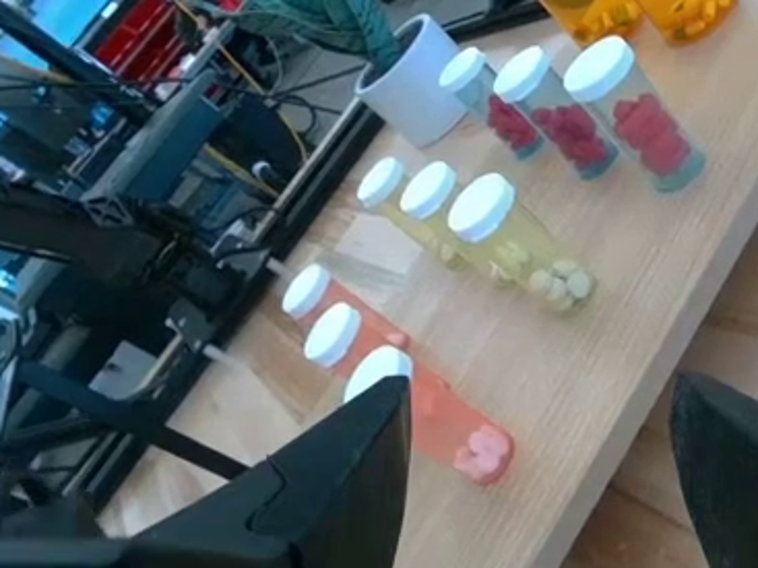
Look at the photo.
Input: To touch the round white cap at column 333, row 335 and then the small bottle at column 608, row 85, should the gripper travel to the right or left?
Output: right
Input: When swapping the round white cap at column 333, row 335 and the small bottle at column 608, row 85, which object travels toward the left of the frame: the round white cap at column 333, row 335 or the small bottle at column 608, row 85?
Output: the small bottle
